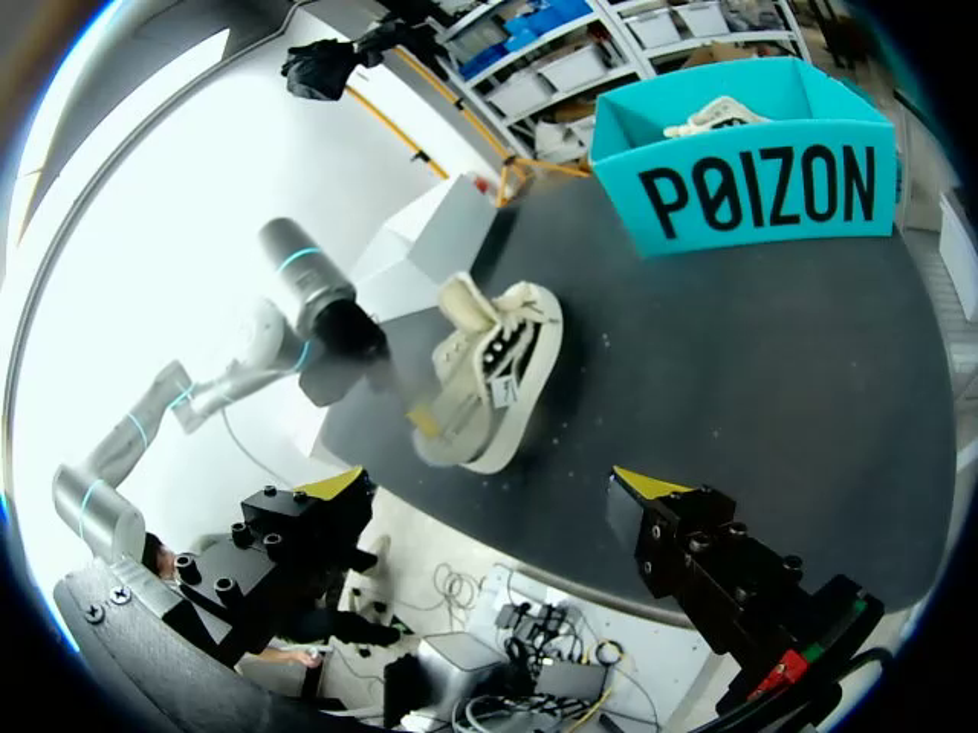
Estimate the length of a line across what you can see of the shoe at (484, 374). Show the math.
Real size ≈ 13.4 cm
Endpoints: (433, 361), (541, 389)
Size in pixels = √((541 - 433)² + (389 - 361)²) = 112 px
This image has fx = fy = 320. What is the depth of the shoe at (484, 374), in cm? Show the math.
Distance = focal length × real size / size in pixels = 320 × 13.4 / 112 = 38.3 cm
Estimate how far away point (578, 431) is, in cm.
33.3
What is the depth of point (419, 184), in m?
1.998
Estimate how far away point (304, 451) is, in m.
1.197
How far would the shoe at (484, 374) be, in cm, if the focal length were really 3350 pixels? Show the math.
Distance = focal length × real size / size in pixels = 3350 × 13.4 / 112 = 400.8 cm
